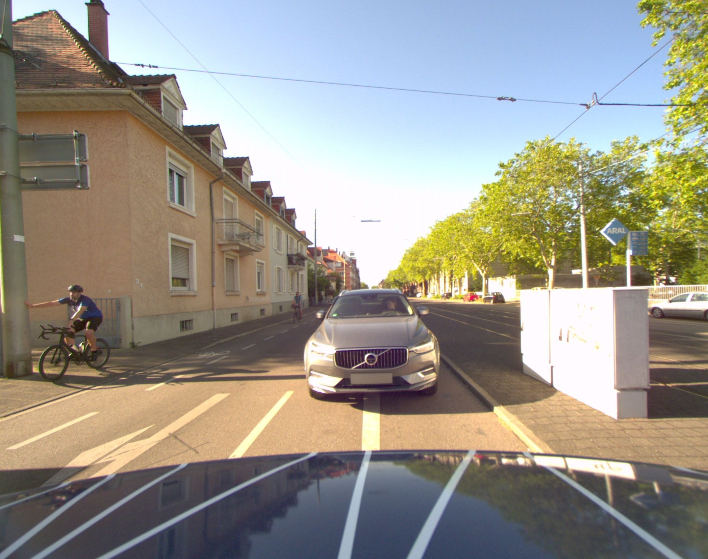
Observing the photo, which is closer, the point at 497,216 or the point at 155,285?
the point at 155,285

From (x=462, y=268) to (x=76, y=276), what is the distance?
150 feet

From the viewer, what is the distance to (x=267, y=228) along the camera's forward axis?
22128 mm

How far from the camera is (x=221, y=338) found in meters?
12.1

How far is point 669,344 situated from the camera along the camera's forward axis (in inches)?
300

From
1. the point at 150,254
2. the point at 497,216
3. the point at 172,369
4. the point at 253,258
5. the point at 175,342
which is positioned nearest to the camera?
the point at 172,369

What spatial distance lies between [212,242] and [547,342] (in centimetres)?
1382

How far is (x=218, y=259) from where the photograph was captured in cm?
1508

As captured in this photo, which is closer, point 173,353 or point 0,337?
point 0,337

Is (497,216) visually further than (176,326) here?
Yes

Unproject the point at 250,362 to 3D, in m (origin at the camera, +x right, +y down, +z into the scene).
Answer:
(-2.68, 2.19, 8.04)

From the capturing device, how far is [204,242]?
545 inches

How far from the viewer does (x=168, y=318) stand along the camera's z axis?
440 inches

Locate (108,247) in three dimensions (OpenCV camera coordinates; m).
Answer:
(-7.31, -0.91, 9.66)

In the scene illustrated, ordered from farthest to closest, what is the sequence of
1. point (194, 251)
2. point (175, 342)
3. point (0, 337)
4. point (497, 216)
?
1. point (497, 216)
2. point (194, 251)
3. point (175, 342)
4. point (0, 337)

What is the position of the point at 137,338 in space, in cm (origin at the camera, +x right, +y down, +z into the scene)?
(-662, 183, 968)

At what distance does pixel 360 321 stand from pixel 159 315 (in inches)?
319

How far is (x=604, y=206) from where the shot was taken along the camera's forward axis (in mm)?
25905

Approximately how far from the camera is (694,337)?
28.5 ft

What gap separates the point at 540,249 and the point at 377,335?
3512 centimetres

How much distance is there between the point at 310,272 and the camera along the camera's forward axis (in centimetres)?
3975

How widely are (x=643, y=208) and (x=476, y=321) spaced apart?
68.7 ft

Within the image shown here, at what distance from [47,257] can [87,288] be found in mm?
1509
